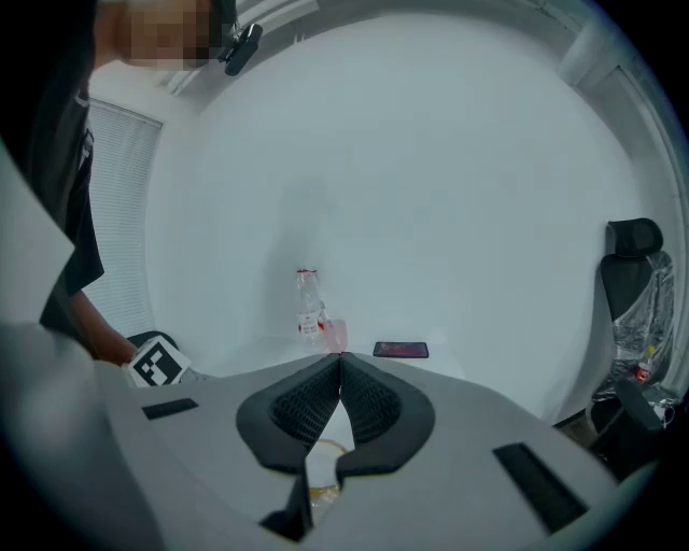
Question: is the spot at <365, 263> further away than 1000 mm from cam
(1) Yes
(2) No
Answer: (2) No

Question: What's the distance from my viewpoint to the spot at <286, 293>?
(1) 608 mm
(2) 943 mm
(3) 1462 mm
Answer: (1) 608 mm

Question: How much distance separates the camera from the spot at <378, 265>?
(1) 750 mm
(2) 331 mm
(3) 498 mm
Answer: (3) 498 mm

Question: So which is further, the spot at <347, 125> or the spot at <261, 228>?
(1) the spot at <347, 125>
(2) the spot at <261, 228>
Answer: (2) the spot at <261, 228>

Question: How far off is the spot at <301, 331> from whoever took this picture?
(1) 227 mm
(2) 512 mm
(3) 341 mm
Answer: (2) 512 mm

Question: Give me the depth of the spot at <342, 170>.
(1) 766 mm
(2) 327 mm
(3) 501 mm
Answer: (3) 501 mm

